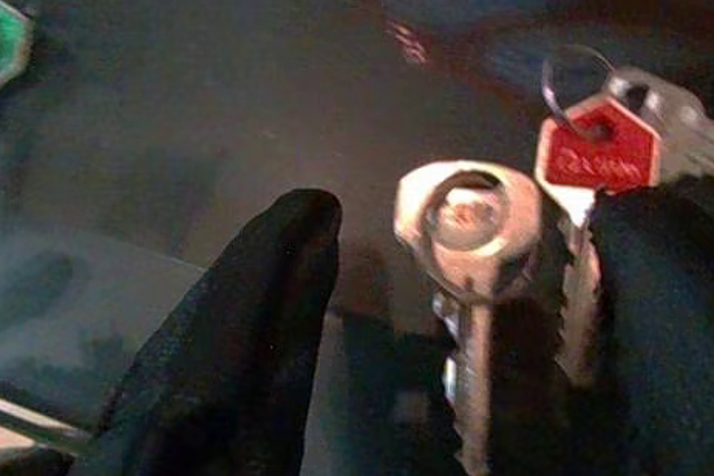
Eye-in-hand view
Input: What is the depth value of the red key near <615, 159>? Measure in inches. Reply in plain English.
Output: The red key near <615, 159> appears at a camera distance of 4.2 in.
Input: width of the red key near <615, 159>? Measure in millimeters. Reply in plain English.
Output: The breadth of the red key near <615, 159> is about 20 mm.
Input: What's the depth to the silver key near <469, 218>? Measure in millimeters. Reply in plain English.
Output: The silver key near <469, 218> has a depth from the camera of 103 mm.
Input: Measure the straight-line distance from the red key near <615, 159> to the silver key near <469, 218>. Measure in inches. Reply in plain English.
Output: A straight line from the red key near <615, 159> to the silver key near <469, 218> would be 1.1 in long.
